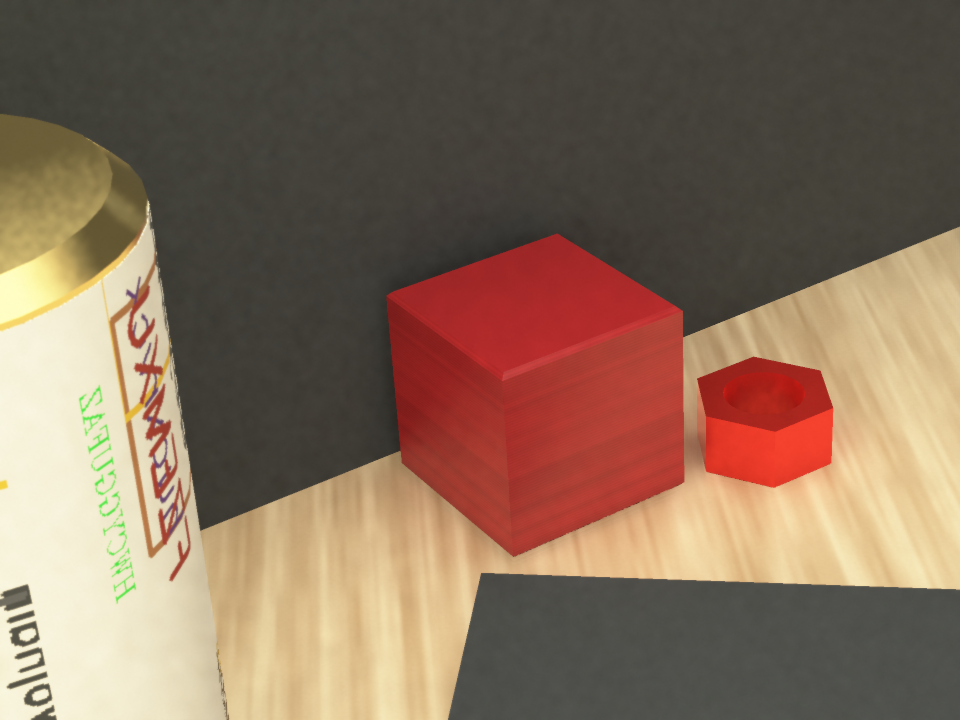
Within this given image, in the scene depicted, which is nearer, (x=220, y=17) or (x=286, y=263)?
(x=220, y=17)

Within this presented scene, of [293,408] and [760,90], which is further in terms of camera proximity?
[760,90]

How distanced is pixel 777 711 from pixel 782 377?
94 mm

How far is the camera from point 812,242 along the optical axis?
1.565 feet

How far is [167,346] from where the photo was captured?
27.6 centimetres

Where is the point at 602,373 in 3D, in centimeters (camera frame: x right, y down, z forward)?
(2.3, 0.3, 38.8)

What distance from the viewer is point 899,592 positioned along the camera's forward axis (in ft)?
1.231

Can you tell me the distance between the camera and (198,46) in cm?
36.6

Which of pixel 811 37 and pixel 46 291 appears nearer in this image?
pixel 46 291

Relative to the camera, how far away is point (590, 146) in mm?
427

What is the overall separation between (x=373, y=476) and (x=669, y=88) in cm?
10.3

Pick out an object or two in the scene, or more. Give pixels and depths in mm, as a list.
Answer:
- nut (764, 421): 408 mm

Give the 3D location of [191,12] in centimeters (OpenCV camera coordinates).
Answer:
(-5.1, -6.2, 36.3)

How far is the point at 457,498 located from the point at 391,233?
5.4cm

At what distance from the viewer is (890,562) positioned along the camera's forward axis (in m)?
0.388

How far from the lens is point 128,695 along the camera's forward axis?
10.92 inches

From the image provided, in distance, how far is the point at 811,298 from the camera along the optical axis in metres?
0.478

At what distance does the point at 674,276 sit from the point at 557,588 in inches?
3.95
